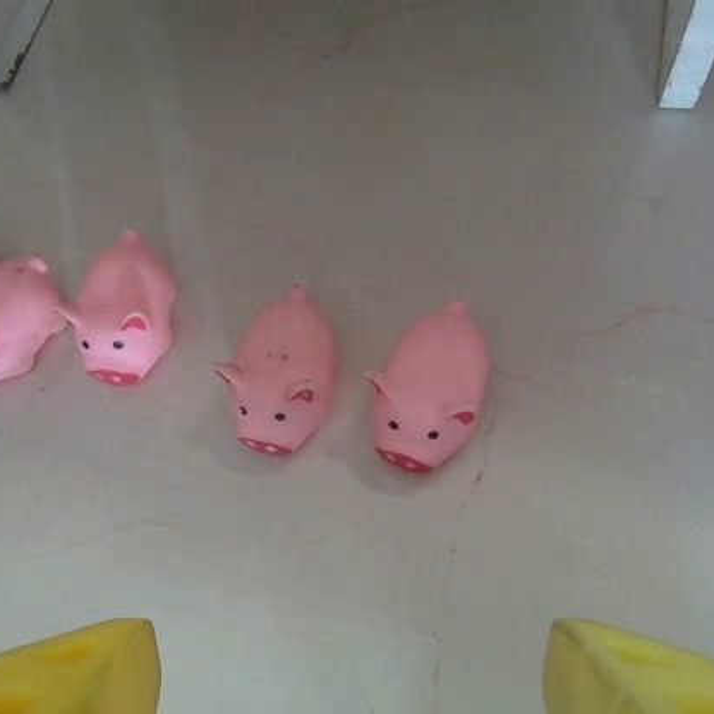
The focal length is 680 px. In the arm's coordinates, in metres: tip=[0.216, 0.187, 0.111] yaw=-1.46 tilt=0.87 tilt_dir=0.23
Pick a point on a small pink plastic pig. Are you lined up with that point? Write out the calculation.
Small pink plastic pig: at (280, 376)
Where the gripper would land, going straight down: (401, 671)
Offset right in the image ≈ -0.030 m
Offset up in the image ≈ 0.080 m
Image right, in the arm's axes = (cos(yaw), sin(yaw)) = (cos(-1.46), sin(-1.46)) = (0.111, -0.994)
Image up, in the arm's axes = (-sin(yaw), cos(yaw)) = (0.994, 0.111)
Move = offset right * image right + offset up * image up = -0.030 * (0.111, -0.994) + 0.080 * (0.994, 0.111) = (0.076, 0.039) m
Goal = tip + move = (0.216, 0.187) + (0.076, 0.039) = (0.292, 0.226) m
Length of the move = sqrt(0.076^2 + 0.039^2) = 0.085 m
Lined up (within 0.02 m)? 0.085 >= 0.02, so no
